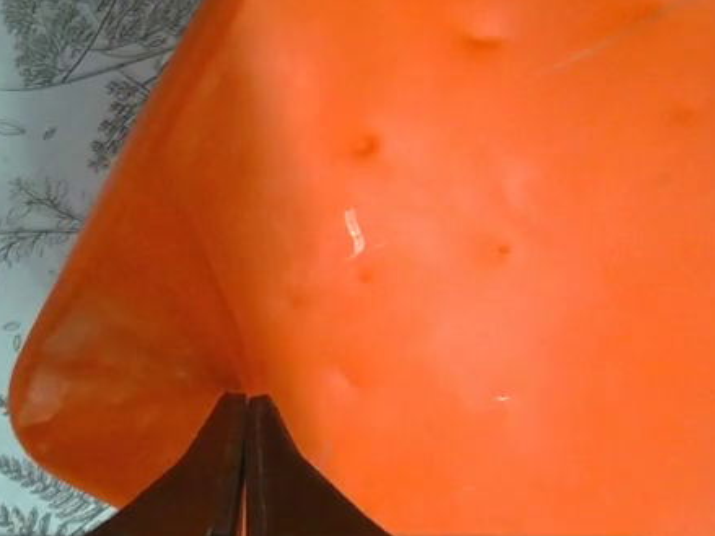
For point x=559, y=49 and point x=64, y=56, whose distance to the camera is larger?
Answer: That's point x=64, y=56.
I need the actual distance from point x=559, y=49 to point x=64, y=56, not the on-screen one.
Answer: Around 0.121 m.
What is the depth separation between point x=188, y=481 and point x=137, y=473, the farther of the two?
Answer: Roughly 0.055 m farther from the camera.
